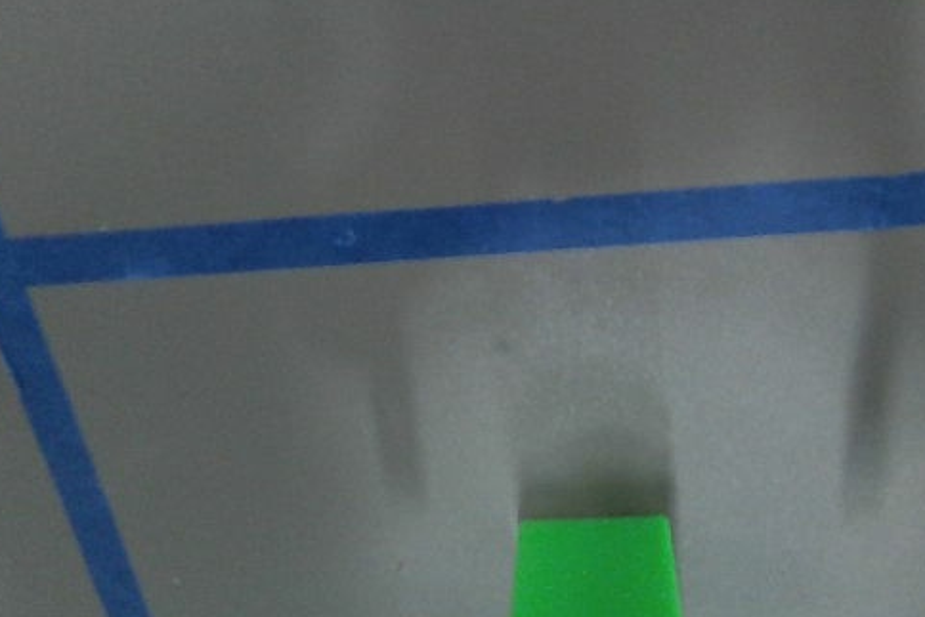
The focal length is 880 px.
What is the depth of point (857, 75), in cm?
14.7
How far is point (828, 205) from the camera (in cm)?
15.7
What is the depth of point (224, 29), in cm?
14.6
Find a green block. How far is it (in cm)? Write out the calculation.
Pixel: (591, 604)
Endpoints: (511, 611), (681, 611)
Apparent span = 681 − 511 = 170 px
Actual span ≈ 3.1 cm
Depth = focal length × actual span ÷ apparent span = 880 × 3.1 ÷ 170 = 16.0 cm
